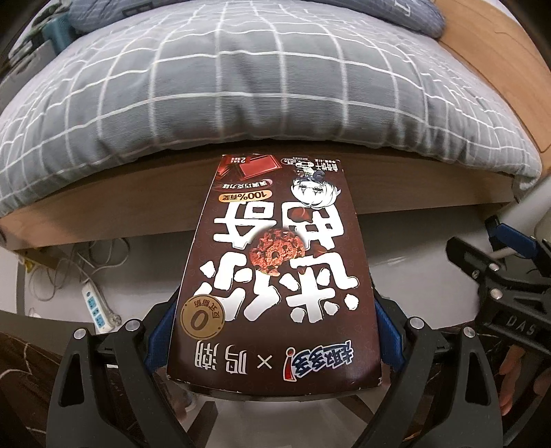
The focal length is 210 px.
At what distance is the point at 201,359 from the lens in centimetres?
6.8

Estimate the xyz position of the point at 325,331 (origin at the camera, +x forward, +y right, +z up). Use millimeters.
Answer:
(77, 21, -43)

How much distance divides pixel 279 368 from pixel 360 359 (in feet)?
0.109

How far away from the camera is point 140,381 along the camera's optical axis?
0.133ft

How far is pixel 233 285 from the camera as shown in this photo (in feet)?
0.296

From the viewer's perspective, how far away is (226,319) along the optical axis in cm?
8.0

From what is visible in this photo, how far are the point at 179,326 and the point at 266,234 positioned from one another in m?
0.061

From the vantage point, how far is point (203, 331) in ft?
0.249

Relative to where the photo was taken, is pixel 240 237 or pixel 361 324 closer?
pixel 361 324

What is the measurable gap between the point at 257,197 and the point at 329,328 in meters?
0.082

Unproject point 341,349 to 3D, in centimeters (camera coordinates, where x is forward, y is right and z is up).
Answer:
(7.2, 2.7, -5.0)

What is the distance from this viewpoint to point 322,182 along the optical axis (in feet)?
0.436

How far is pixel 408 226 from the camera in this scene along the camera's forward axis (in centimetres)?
40.5

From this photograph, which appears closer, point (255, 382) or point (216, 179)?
point (255, 382)

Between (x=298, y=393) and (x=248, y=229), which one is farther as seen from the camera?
(x=248, y=229)

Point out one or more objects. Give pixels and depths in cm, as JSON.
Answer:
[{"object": "cookie box", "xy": [276, 276], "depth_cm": 9.3}]

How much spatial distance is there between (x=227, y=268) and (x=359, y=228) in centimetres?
7.2

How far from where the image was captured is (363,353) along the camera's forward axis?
0.229 ft
